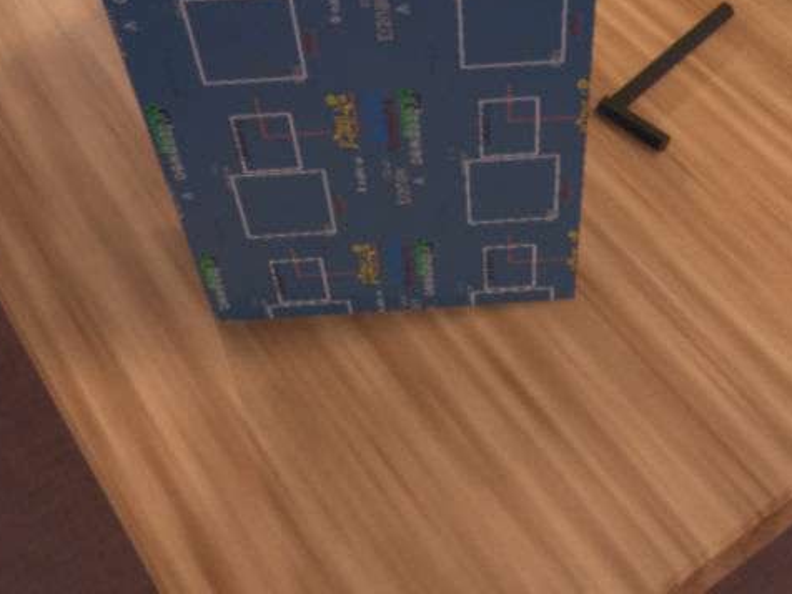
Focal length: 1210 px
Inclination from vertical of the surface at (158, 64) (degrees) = 0
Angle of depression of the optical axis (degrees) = 56
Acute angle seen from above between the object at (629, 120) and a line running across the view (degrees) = 44
